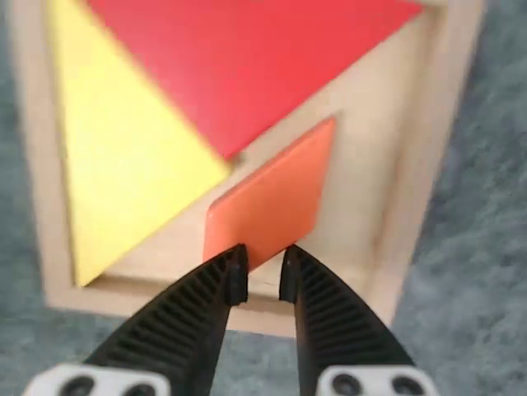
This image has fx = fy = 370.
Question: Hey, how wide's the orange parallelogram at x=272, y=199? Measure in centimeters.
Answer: About 2.7 centimeters.

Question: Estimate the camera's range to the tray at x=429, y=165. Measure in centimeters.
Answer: About 11.9 centimeters.

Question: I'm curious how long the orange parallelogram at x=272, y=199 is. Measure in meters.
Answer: About 0.054 meters.

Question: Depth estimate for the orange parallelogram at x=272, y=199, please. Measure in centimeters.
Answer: About 11.7 centimeters.

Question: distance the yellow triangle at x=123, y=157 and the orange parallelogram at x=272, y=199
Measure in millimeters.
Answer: About 48 millimeters.

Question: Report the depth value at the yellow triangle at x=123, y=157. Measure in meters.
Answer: About 0.115 meters.

